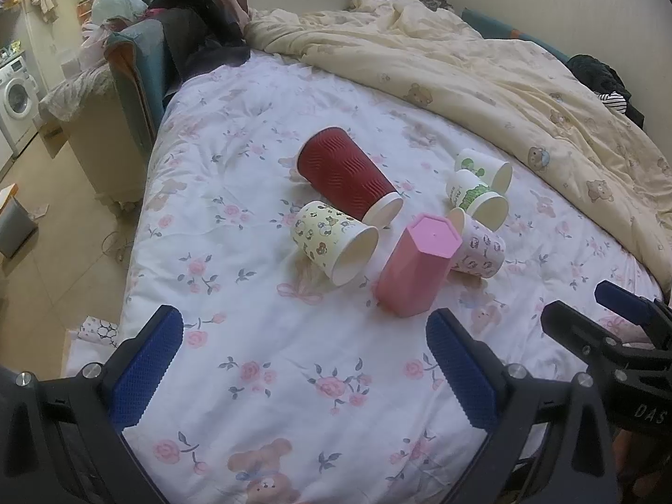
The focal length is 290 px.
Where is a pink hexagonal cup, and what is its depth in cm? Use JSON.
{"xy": [417, 266], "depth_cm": 22.6}
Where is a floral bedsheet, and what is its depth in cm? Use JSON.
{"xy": [302, 371], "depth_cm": 22.8}
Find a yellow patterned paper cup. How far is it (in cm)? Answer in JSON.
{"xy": [332, 243], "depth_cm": 26.0}
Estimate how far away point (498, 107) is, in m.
0.47
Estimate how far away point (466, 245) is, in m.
0.26
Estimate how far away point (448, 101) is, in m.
0.50
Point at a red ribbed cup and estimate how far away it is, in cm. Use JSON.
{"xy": [346, 173], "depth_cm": 32.9}
